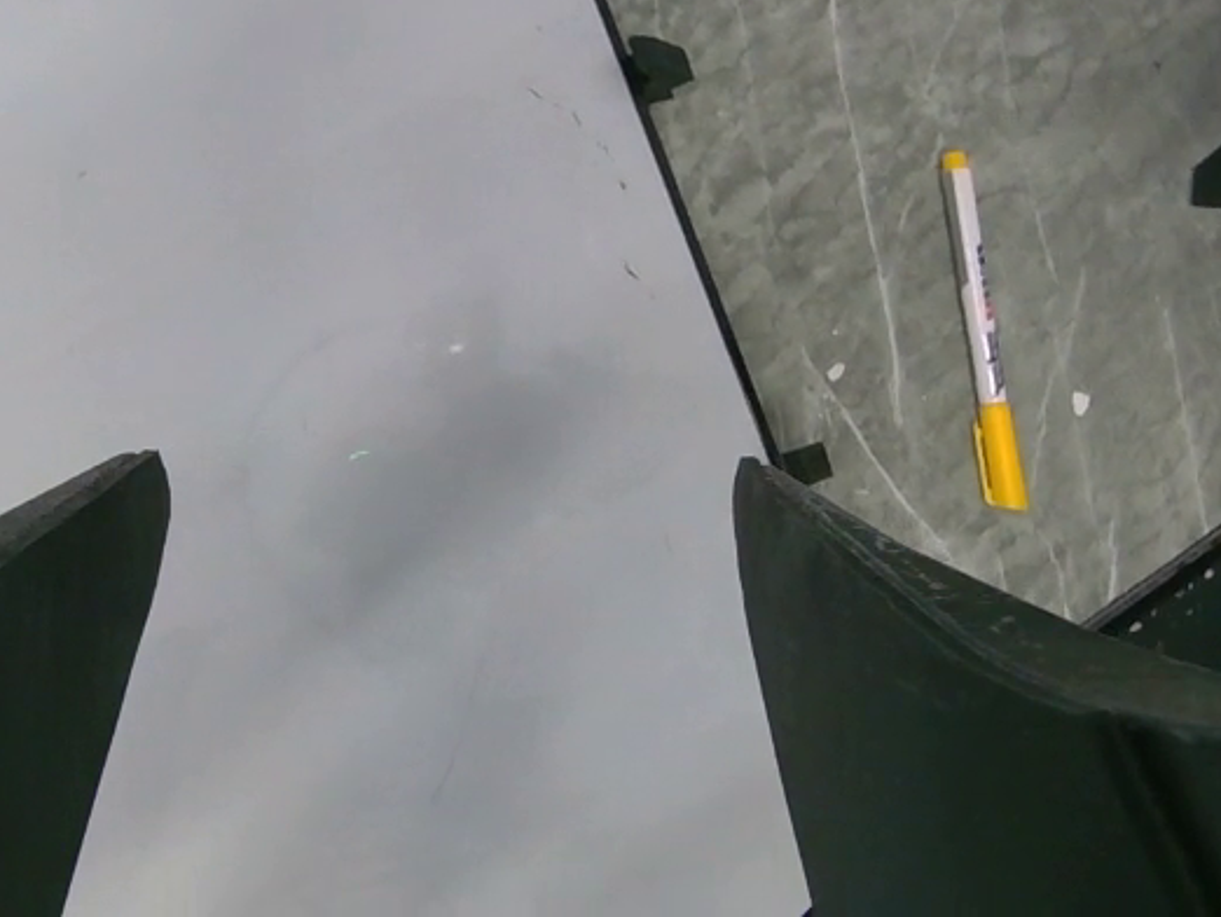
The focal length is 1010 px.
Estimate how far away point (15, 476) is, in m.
0.20
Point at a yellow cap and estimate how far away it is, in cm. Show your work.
Pixel: (997, 454)
Endpoints: (988, 406), (1007, 509)
Size in the image = √((1007 - 988)² + (509 - 406)²) = 105 px
Real size ≈ 4.0 cm
Depth = focal length × real size / size in the image = 1010 × 4.0 / 105 = 38.5 cm
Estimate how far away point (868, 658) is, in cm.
9.6
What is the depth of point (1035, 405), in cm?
39.8
